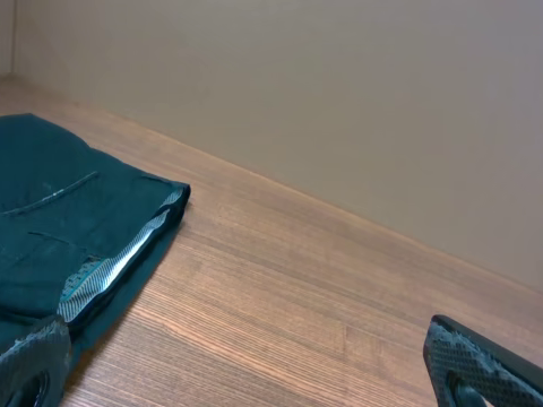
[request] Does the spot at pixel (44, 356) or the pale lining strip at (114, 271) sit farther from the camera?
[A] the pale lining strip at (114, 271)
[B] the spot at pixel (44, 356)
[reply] [A]
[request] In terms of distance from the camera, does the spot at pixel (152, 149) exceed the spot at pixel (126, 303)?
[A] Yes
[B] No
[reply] [A]
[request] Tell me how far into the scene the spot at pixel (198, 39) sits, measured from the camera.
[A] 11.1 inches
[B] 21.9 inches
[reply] [B]
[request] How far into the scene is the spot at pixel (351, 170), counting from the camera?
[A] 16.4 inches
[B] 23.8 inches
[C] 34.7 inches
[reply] [B]
